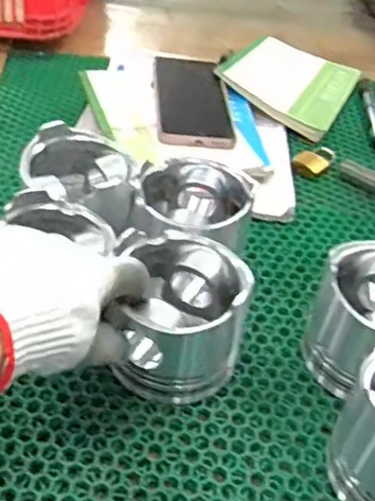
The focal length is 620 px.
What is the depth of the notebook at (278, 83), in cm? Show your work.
Edges: (220, 62), (329, 128)
Actual size ≈ 15.9 cm
Size in the image = √((329 - 220)² + (128 - 62)²) = 127 px
Distance from the camera = focal length × actual size / size in the image = 620 × 15.9 / 127 = 77.6 cm
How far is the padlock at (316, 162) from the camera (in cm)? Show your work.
Edges: (292, 166), (336, 157)
Actual size ≈ 4.7 cm
Size in the image = √((336 - 292)² + (166 - 157)²) = 45 px
Distance from the camera = focal length × actual size / size in the image = 620 × 4.7 / 45 = 64.8 cm
